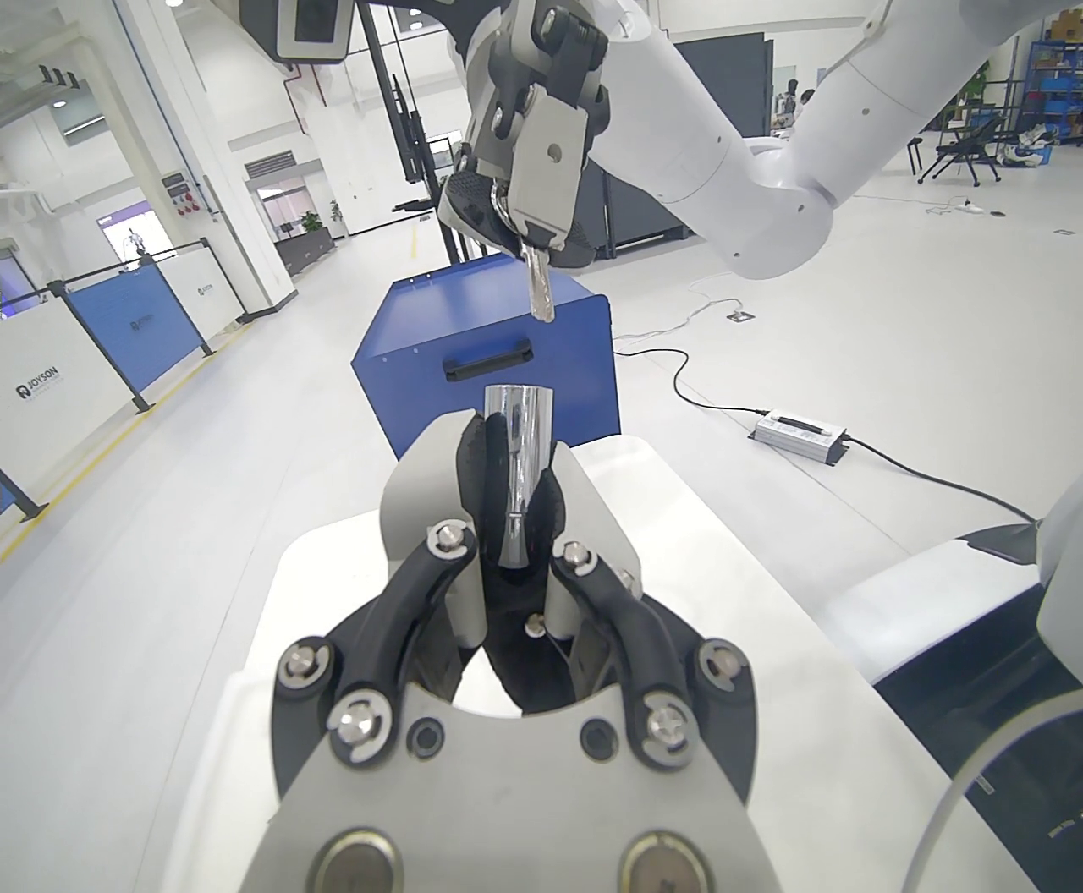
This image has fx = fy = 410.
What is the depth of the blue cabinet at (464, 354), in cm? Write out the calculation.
Real span ≈ 41.1 cm
Endpoints: (352, 362), (611, 345)
Span in pixels = √((611 − 352)² + (362 − 345)²) = 260 px
Depth = focal length × real span ÷ span in pixels = 410 × 41.1 ÷ 260 = 64.8 cm
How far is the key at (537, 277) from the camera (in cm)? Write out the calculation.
Real span ≈ 2.4 cm
Endpoints: (534, 248), (544, 321)
Span in pixels = √((544 − 534)² + (321 − 248)²) = 74 px
Depth = focal length × real span ÷ span in pixels = 410 × 2.4 ÷ 74 = 13.3 cm
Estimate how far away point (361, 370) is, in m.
0.627
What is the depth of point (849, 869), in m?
0.230
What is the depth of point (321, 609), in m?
0.518
